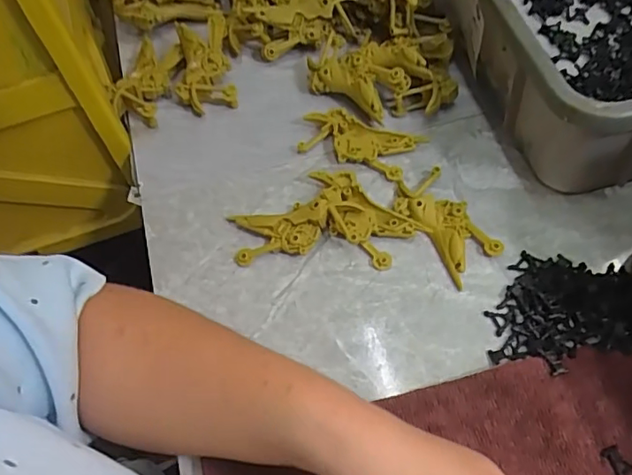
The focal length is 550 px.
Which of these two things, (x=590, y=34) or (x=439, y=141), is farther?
(x=590, y=34)

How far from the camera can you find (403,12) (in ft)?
1.732

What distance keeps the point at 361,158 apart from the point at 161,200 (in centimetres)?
17.1

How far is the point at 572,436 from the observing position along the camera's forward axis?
0.314m

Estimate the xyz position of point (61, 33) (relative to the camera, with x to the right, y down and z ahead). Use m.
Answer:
(-0.182, -0.145, 0.431)

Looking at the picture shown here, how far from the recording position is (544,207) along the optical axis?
42.9cm

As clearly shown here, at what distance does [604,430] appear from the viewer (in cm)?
31.6

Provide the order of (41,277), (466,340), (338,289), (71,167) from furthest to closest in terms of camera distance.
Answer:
(71,167), (338,289), (466,340), (41,277)

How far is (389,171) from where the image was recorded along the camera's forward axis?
1.500ft

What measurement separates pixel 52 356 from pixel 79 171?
27.7 cm

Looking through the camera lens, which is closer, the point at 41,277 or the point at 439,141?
the point at 41,277

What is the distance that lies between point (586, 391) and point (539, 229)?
0.438 feet

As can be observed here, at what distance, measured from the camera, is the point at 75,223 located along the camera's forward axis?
0.568 metres

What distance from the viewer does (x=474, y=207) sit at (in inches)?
17.24

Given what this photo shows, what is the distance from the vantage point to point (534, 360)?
1.127 feet

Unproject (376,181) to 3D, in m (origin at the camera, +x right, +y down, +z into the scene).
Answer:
(0.050, -0.044, 0.460)

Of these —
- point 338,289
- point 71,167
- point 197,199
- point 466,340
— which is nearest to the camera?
point 466,340

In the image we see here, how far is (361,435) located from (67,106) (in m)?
0.375

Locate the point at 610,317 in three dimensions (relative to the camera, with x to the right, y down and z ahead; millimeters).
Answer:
(197, 53, 352)

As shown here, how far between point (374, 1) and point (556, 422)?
40.6 centimetres

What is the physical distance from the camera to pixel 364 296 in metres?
0.397

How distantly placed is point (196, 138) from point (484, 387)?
0.340 m

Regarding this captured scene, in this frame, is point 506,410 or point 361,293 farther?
point 361,293
